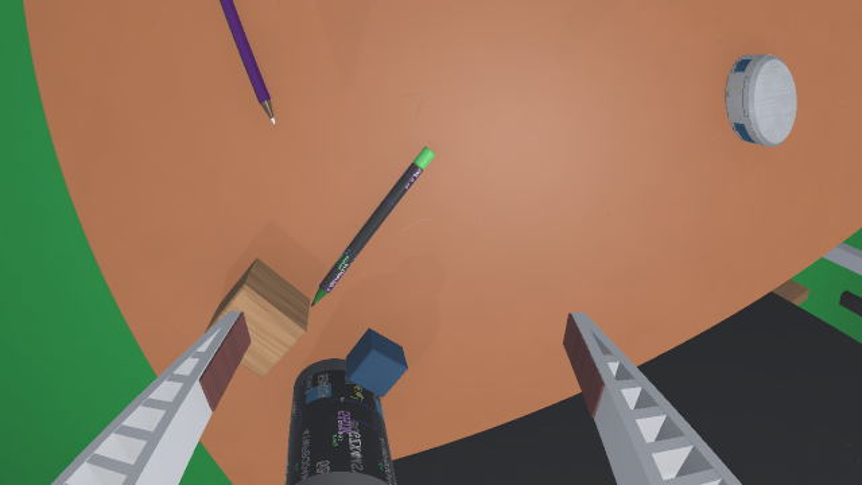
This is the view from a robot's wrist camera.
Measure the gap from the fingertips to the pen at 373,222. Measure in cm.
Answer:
14.6 cm
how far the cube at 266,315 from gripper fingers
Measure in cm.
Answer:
13.5 cm
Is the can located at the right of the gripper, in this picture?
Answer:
yes
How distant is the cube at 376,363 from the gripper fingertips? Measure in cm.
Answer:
15.7 cm
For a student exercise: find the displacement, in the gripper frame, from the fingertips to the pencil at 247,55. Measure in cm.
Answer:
10.2 cm to the left, 9.2 cm up, 13.9 cm forward
